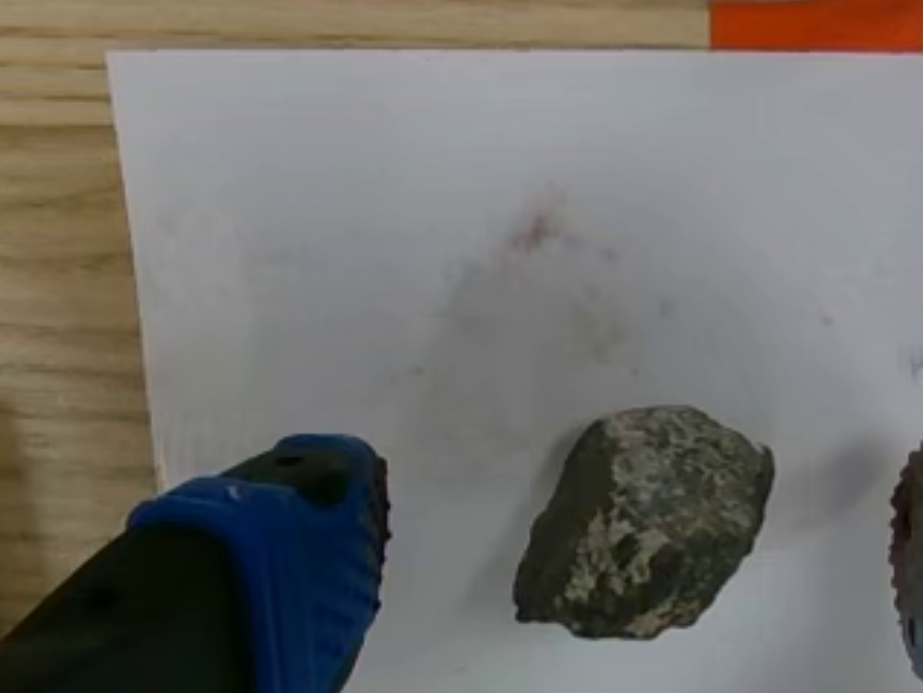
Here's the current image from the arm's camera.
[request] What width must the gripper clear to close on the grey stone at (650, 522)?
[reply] About 1.9 cm.
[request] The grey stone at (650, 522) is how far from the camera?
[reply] About 10.4 cm.
